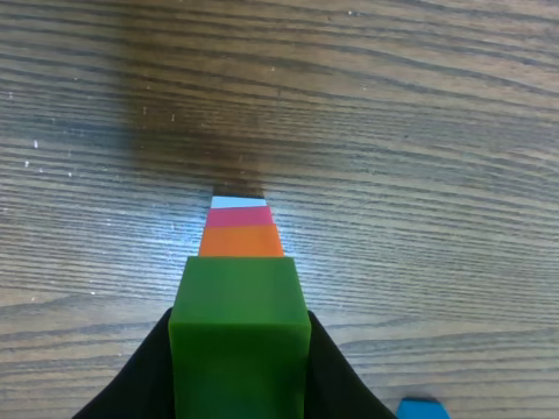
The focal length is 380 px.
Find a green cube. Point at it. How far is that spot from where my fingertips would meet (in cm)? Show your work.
Where the fingertips would meet: at (241, 326), depth: about 9.8 cm
Green cube: at (240, 325), depth: about 7.3 cm
Ahead = object depth - fingertip depth = 7.3 - 9.8 = -2.5 cm
Right of the fingertips: about 0.0 cm
Down from the fingertips: about -0.8 cm
Straight-line distance = sqrt(ahead^2 + right^2 + down^2) = sqrt((-2.5)^2 + 0.0^2 + (-0.8)^2) = 2.6 cm
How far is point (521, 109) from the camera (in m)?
0.17
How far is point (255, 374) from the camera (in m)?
0.07
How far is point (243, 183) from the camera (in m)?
0.18
